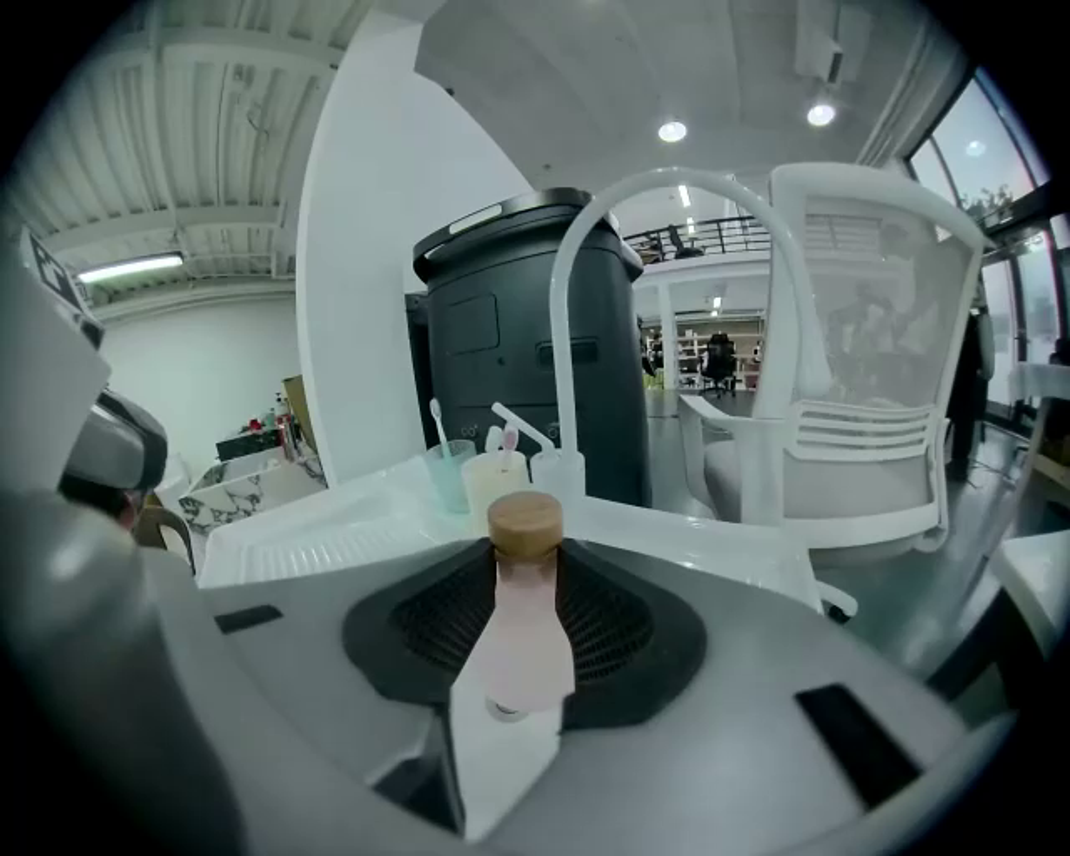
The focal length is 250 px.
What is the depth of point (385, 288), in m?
0.517
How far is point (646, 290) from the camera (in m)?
4.888
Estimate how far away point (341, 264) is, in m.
0.424
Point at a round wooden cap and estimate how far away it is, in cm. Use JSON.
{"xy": [525, 524], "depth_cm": 10.0}
